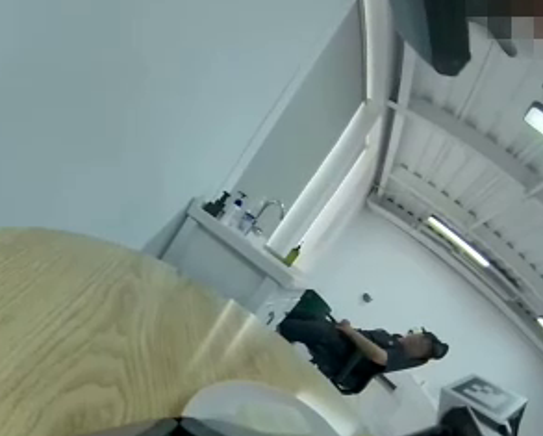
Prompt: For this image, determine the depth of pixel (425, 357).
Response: 1.681 m

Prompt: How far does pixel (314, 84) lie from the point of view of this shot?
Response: 1.630 m

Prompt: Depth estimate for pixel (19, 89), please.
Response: 0.419 m

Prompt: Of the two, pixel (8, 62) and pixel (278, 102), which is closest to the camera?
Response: pixel (8, 62)

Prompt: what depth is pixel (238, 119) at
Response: 1.093 m

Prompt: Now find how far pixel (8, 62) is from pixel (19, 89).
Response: 0.063 m

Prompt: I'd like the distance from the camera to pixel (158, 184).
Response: 0.892 m

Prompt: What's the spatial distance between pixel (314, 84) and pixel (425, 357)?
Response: 1.761 m

